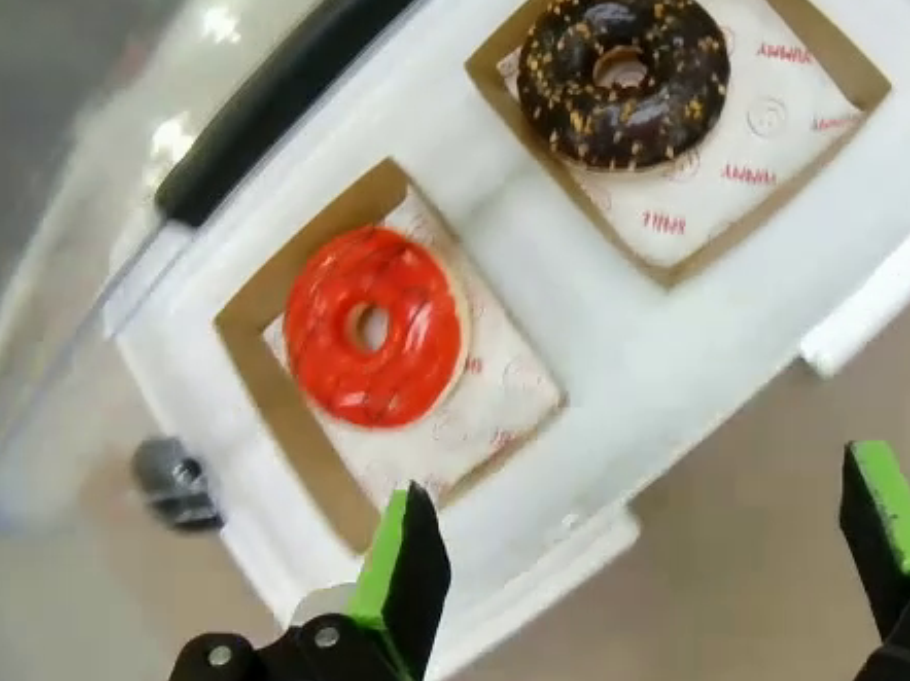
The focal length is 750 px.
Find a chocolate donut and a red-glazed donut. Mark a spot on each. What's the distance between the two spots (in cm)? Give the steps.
Chocolate donut: pixel (608, 128), depth: about 30.4 cm
Red-glazed donut: pixel (390, 385), depth: about 31.5 cm
Difference across the image: about 14.4 cm
Depth difference = 31.5 - 30.4 = 1.1 cm
Straight-line distance = sqrt(difference across the image^2 + depth difference^2) = sqrt(14.4^2 + 1.1^2) = 14.4 cm
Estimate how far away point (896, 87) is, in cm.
30.3
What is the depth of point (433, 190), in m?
0.352
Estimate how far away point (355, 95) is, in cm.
37.5
